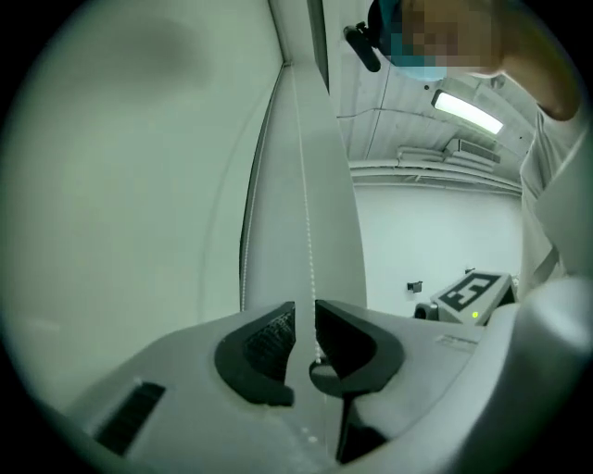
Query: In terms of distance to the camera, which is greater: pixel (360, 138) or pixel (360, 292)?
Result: Pixel (360, 138).
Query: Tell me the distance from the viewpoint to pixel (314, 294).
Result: 0.228 m.
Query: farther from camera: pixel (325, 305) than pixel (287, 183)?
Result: No.
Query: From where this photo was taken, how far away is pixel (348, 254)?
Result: 0.236 m.
